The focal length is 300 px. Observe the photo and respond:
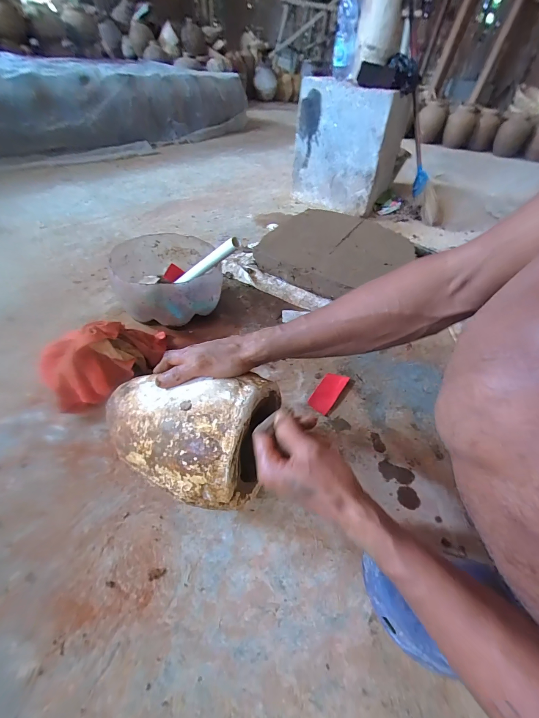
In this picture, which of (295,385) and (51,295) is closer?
(295,385)

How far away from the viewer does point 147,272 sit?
76.5cm

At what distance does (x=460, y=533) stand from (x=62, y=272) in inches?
40.87

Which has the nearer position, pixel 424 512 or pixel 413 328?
pixel 413 328

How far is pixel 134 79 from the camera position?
1621mm

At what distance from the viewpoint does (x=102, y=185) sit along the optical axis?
1.29m

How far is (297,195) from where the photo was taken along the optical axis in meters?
1.30

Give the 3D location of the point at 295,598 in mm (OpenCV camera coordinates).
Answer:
(31, 291, 363)

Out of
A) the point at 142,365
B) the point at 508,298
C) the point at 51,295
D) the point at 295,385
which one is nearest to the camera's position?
the point at 508,298

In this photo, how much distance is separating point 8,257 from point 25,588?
848 mm

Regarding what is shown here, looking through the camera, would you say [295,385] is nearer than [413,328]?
No

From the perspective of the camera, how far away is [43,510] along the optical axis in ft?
1.36

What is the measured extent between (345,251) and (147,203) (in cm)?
82.3

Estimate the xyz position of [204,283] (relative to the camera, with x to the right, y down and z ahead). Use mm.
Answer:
(-135, -157, 617)

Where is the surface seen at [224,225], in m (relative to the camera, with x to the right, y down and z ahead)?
(-0.165, -0.489, 1.093)

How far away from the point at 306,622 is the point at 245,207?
1310 mm

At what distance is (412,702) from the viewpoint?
0.31m

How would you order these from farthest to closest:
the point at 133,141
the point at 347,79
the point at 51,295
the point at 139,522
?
the point at 133,141 > the point at 347,79 > the point at 51,295 > the point at 139,522

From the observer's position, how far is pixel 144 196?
1223mm

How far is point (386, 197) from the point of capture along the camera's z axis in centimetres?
149.7

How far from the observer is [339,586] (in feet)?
1.23

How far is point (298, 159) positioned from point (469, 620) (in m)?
1.44

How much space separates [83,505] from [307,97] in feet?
4.55
